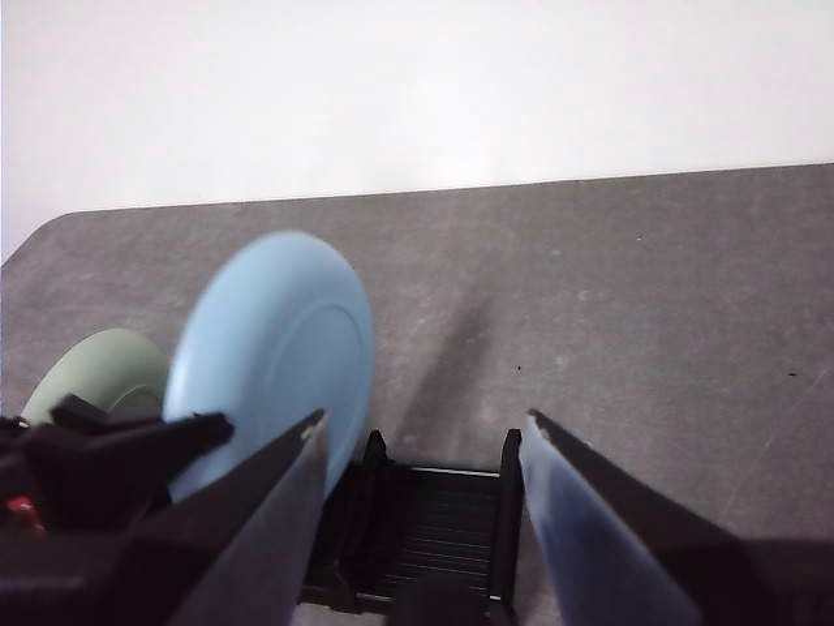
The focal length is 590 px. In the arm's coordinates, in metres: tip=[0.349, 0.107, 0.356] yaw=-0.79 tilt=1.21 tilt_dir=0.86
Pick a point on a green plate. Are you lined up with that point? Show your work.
Green plate: pixel (99, 372)
Spot straight below the gripper: below the picture
Error right in the picture ~ -0.265 m
Error up in the picture ~ 0.198 m
Picture right, in the arm's axes = (cos(yaw), sin(yaw)) = (cos(-0.79), sin(-0.79)) = (0.704, -0.710)
Picture up, in the arm's axes = (-sin(yaw), cos(yaw)) = (0.710, 0.704)
Move = error right * picture right + error up * picture up = -0.265 * (0.704, -0.710) + 0.198 * (0.710, 0.704) = (-0.046, 0.328) m
Goal = tip + move = (0.349, 0.107) + (-0.046, 0.328) = (0.303, 0.435) m
Length of the move = sqrt((-0.046)**2 + 0.328**2) = 0.331 m
Lined up (within 0.02 m)? 0.331 >= 0.02, so no
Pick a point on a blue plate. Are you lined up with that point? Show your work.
Blue plate: pixel (274, 346)
Spot straight below the gripper: below the picture
Error right in the picture ~ -0.105 m
Error up in the picture ~ 0.143 m
Picture right, in the arm's axes = (cos(yaw), sin(yaw)) = (cos(-0.79), sin(-0.79)) = (0.704, -0.710)
Picture up, in the arm's axes = (-sin(yaw), cos(yaw)) = (0.710, 0.704)
Move = error right * picture right + error up * picture up = -0.105 * (0.704, -0.710) + 0.143 * (0.710, 0.704) = (0.028, 0.175) m
Goal = tip + move = (0.349, 0.107) + (0.028, 0.175) = (0.377, 0.282) m
Length of the move = sqrt(0.028**2 + 0.175**2) = 0.177 m
Lined up (within 0.02 m)? 0.177 >= 0.02, so no
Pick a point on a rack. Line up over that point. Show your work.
Rack: pixel (435, 521)
Spot straight below the gripper: below the picture
Error right in the picture ~ -0.052 m
Error up in the picture ~ 0.153 m
Picture right, in the arm's axes = (cos(yaw), sin(yaw)) = (cos(-0.79), sin(-0.79)) = (0.704, -0.710)
Picture up, in the arm's axes = (-sin(yaw), cos(yaw)) = (0.710, 0.704)
Move = error right * picture right + error up * picture up = -0.052 * (0.704, -0.710) + 0.153 * (0.710, 0.704) = (0.072, 0.145) m
Goal = tip + move = (0.349, 0.107) + (0.072, 0.145) = (0.421, 0.252) m
Length of the move = sqrt(0.072**2 + 0.145**2) = 0.162 m
Lined up before the move (within 0.02 m)? 0.162 >= 0.02, so no
